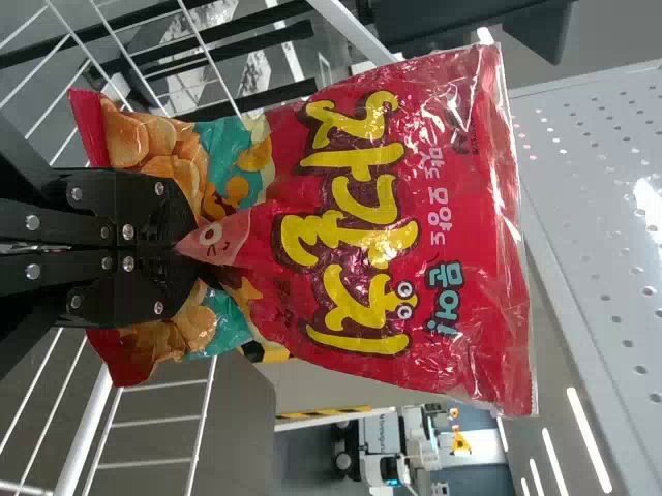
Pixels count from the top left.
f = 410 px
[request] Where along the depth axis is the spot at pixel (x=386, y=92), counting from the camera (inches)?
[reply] about 6.8 in
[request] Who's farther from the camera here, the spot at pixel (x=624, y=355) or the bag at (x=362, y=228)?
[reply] the spot at pixel (x=624, y=355)
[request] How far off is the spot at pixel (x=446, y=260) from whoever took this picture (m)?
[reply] about 0.153 m
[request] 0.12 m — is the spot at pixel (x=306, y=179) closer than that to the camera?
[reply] no
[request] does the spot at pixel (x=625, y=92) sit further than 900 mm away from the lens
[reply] no
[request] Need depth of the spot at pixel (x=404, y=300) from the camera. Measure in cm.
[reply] about 15.5 cm
